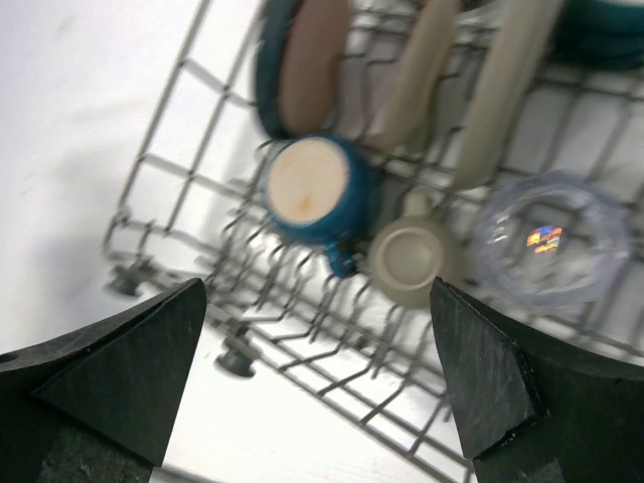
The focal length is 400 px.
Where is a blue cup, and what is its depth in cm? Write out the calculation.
Pixel: (320, 183)
Endpoints: (275, 156), (367, 226)
Span in the image = sqrt((367 - 275)^2 + (226 - 156)^2) = 116 px
Actual span: about 8.4 cm
Depth = focal length * actual span / span in the image = 400 * 8.4 / 116 = 29.0 cm
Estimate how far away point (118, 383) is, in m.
0.09
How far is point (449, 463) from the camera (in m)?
0.28
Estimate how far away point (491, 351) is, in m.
0.09
